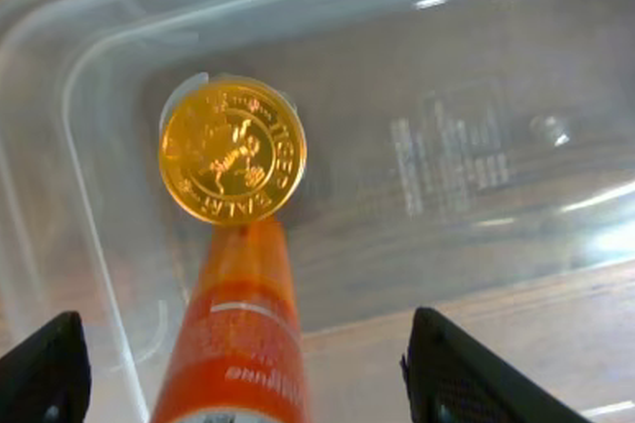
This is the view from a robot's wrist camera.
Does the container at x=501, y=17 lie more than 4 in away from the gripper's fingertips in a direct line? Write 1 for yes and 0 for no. 1
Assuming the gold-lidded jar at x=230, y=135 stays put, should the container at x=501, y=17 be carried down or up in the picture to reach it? Down.
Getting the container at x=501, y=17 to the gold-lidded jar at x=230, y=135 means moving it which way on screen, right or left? Left.
